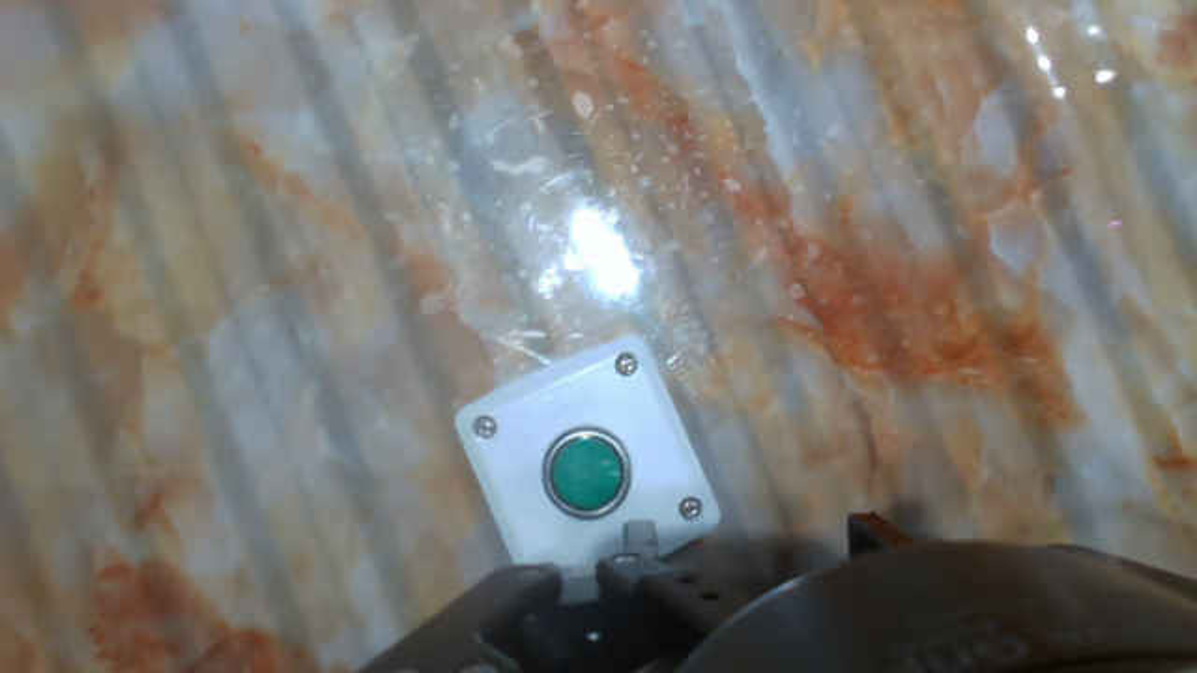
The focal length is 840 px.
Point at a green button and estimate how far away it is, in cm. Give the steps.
Location: (588, 473)
Endpoints: (556, 496), (616, 451)
Size in the image = √((616 - 556)² + (496 - 451)²) = 75 px
Real size ≈ 2.4 cm
Depth = focal length × real size / size in the image = 840 × 2.4 / 75 = 26.9 cm
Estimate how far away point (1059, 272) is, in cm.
36.2
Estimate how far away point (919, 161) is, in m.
0.363
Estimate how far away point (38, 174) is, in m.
0.355
